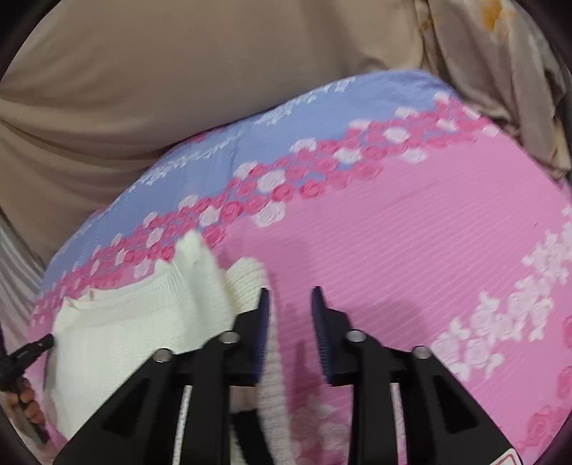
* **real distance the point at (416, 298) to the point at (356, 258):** 6.0 centimetres
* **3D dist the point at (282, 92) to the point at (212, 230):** 34.2 centimetres
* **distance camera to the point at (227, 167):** 33.1 centimetres
